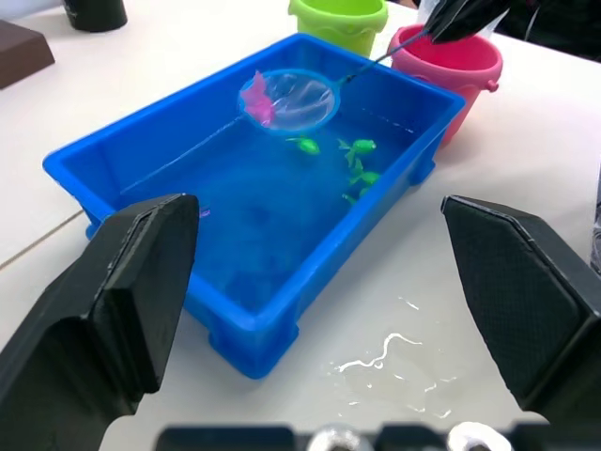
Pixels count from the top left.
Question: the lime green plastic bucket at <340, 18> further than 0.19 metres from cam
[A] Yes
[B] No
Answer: A

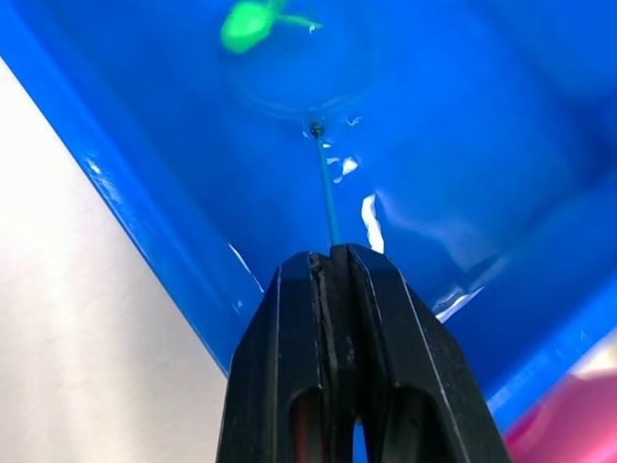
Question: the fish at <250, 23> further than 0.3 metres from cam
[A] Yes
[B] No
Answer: B

